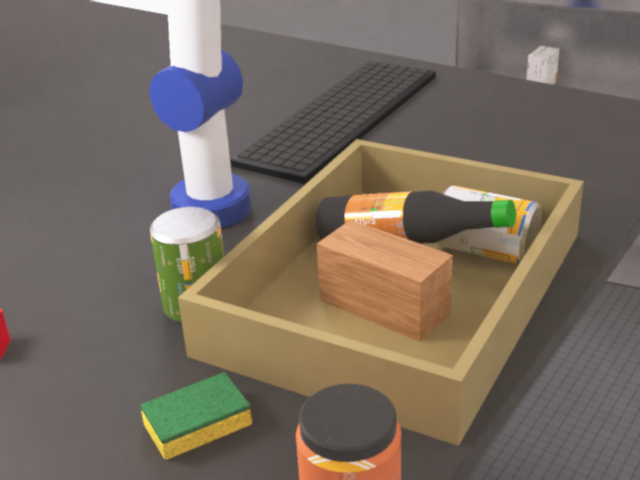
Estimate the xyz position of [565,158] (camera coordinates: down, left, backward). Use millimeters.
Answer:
(-116, -349, -1292)

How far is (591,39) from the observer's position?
2.00 metres

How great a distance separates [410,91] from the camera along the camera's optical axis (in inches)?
58.90

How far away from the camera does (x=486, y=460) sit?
1.65 m

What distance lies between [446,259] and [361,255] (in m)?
0.09

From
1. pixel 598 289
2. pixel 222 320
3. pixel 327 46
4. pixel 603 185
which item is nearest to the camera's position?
pixel 222 320

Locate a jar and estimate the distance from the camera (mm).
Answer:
(348, 435), 668 mm

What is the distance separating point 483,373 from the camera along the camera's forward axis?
84.4cm

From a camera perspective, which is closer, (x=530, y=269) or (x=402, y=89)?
(x=530, y=269)

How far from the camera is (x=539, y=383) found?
1818 mm

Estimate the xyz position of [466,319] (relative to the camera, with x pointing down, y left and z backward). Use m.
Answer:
(0.085, -0.157, -0.975)

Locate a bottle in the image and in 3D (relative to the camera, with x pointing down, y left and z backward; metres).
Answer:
(414, 214), at (-0.028, -0.105, -1.007)

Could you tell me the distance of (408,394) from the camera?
0.82 meters

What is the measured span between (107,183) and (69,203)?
69 mm

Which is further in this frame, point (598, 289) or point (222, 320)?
point (598, 289)

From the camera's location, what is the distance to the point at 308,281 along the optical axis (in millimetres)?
1051

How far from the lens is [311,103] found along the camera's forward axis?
4.824 ft

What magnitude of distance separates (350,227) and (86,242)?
1.195 ft

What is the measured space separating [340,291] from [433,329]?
108mm
